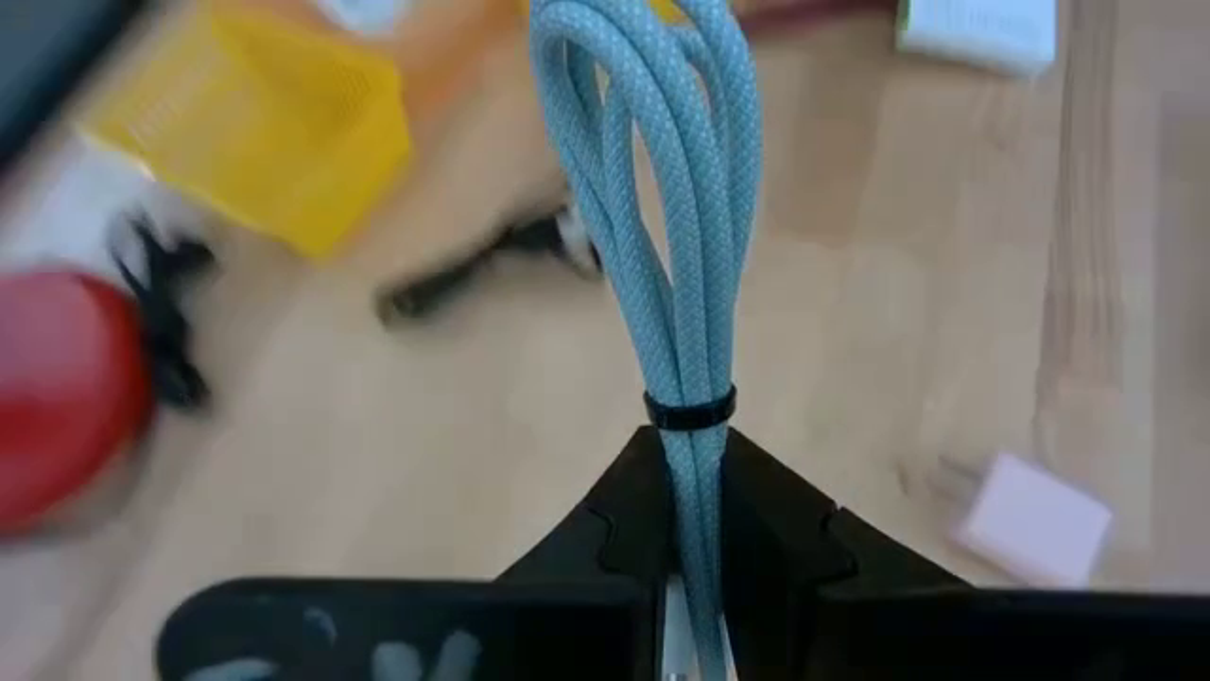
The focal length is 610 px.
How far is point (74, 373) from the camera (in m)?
0.293
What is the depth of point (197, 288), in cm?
33.9
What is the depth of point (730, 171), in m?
0.080
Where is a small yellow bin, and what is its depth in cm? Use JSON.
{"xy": [254, 110], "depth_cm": 38.5}
